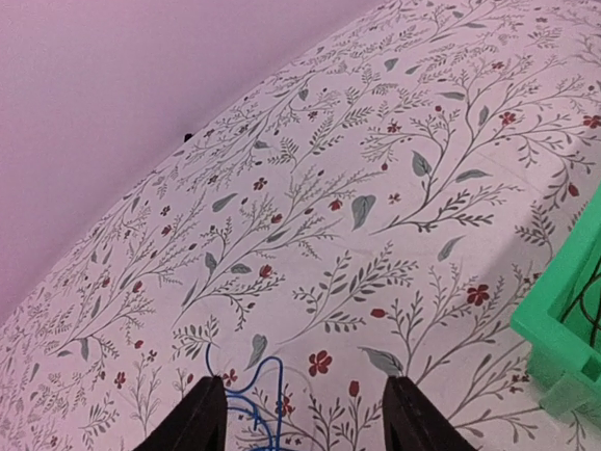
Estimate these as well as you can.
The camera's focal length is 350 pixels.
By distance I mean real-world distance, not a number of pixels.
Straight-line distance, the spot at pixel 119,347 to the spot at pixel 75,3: 45.8 centimeters.
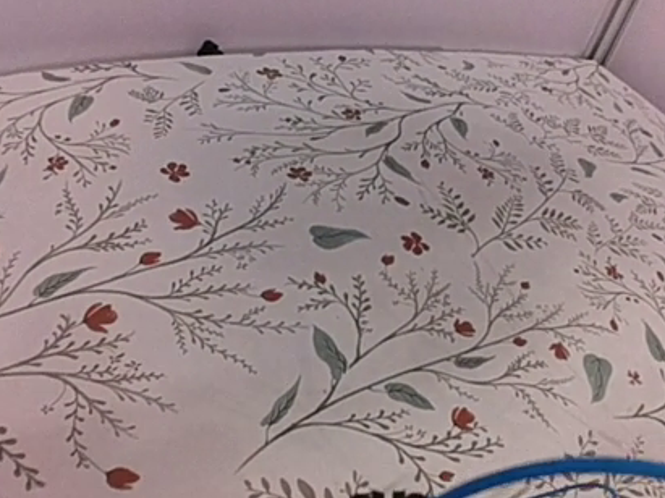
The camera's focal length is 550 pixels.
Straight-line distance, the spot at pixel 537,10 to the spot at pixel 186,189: 51.9 centimeters.
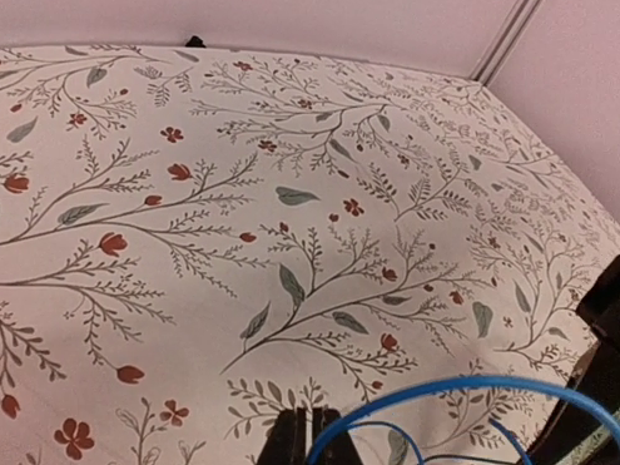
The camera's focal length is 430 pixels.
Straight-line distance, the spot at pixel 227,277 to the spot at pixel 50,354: 10.3 centimeters.
